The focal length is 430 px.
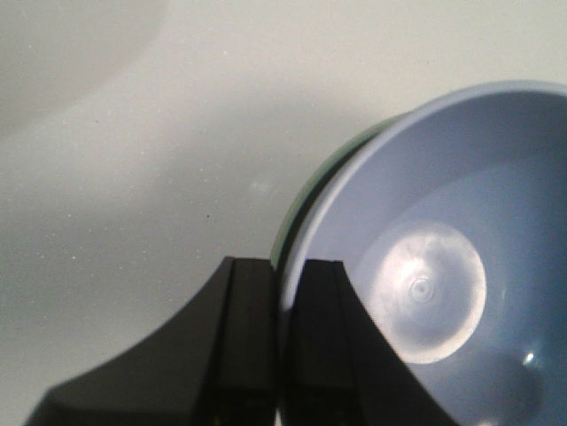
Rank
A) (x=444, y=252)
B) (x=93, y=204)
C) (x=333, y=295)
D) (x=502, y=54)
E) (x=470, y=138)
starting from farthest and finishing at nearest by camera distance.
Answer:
(x=502, y=54) → (x=93, y=204) → (x=444, y=252) → (x=470, y=138) → (x=333, y=295)

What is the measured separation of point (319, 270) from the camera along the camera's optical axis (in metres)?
0.110

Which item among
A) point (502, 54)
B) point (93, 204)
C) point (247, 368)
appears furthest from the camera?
point (502, 54)

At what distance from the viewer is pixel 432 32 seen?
20.8cm

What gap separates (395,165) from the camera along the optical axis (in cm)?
13.9

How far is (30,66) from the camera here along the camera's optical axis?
17.9 cm

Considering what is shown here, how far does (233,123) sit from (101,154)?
0.057m

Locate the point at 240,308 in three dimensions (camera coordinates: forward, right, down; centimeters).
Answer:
(9.3, -0.9, 2.4)

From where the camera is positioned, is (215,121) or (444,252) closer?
(444,252)

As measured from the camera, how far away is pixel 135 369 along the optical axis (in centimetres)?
6.9

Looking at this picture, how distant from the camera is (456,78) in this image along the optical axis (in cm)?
21.1

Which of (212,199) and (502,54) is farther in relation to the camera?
(502,54)

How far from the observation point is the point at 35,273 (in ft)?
0.587

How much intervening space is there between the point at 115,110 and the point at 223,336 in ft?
0.437

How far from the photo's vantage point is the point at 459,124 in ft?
0.439

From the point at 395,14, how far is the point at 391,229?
10.8 centimetres

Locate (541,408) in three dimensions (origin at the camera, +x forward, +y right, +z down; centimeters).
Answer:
(15.4, 9.1, 7.6)

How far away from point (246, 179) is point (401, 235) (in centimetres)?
7.2

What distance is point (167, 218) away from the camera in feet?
0.619

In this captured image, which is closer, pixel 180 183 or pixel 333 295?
pixel 333 295

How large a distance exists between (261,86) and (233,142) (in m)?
0.028

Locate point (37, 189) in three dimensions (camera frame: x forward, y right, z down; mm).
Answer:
(179, -101, -2)

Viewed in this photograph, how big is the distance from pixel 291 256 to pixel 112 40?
13.3cm
